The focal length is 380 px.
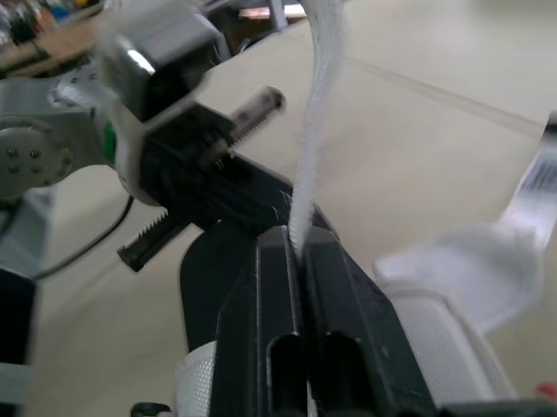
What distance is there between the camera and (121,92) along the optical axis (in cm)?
15.2

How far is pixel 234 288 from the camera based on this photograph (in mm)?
71

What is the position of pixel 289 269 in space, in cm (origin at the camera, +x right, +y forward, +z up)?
(0.2, 7.3, -1.2)

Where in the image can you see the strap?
[314, 103]

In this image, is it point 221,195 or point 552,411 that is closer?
point 552,411

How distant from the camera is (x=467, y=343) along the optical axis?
0.299ft

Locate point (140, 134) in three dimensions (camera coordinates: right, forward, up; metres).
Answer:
(-0.063, 0.171, 0.034)

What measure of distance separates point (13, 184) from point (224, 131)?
149 millimetres

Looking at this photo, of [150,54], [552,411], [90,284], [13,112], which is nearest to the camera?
[552,411]

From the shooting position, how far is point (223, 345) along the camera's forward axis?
0.07m

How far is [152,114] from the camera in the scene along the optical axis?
0.16 m

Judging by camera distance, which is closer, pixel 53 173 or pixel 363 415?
pixel 363 415

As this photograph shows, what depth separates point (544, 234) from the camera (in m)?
0.21

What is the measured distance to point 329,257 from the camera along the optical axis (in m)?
0.08

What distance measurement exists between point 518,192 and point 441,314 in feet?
0.59

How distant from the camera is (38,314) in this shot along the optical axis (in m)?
0.31

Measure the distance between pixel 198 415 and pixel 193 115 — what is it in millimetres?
135

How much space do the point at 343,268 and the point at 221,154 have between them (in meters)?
0.11
